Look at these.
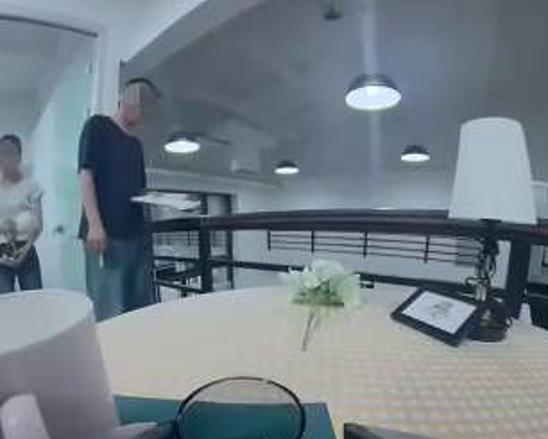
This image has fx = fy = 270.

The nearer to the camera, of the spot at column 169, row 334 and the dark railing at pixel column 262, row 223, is the spot at column 169, row 334.
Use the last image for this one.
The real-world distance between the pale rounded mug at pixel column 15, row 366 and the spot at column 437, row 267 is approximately 233.1 inches.
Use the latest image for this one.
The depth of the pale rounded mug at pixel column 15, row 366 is 2.3 inches.
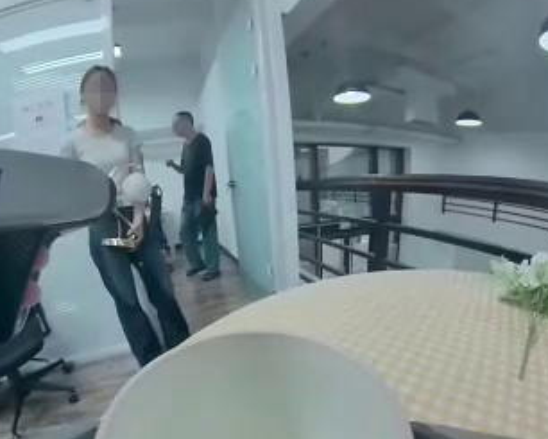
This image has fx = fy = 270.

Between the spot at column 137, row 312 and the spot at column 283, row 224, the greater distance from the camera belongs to the spot at column 283, row 224.
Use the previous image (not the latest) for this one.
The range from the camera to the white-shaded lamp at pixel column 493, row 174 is 15.5 inches.
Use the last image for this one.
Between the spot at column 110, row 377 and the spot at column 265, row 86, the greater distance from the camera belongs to the spot at column 265, row 86.
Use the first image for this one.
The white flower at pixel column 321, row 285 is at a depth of 22.5 inches.
